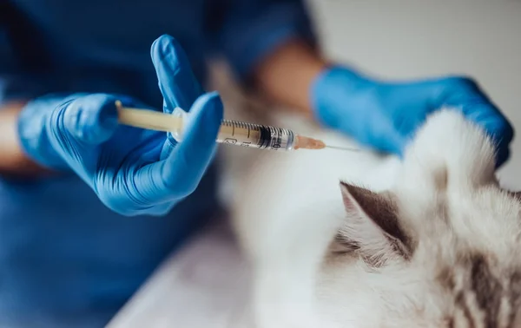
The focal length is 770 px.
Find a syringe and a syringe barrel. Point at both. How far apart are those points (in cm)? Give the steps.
Syringe: pixel (225, 130), depth ≈ 42.9 cm
Syringe barrel: pixel (246, 134), depth ≈ 44.4 cm
Gap in the image plane ≈ 1.2 cm
Depth gap = 44.4 - 42.9 = 1.5 cm
Straight-line distance = sqrt(gap in the image plane^2 + depth gap^2) = sqrt(1.2^2 + 1.5^2) = 1.9 cm
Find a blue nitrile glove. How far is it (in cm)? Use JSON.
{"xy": [128, 148], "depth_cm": 44.5}
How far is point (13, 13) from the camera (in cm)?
52.8
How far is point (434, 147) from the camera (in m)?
0.462
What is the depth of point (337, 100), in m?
0.603
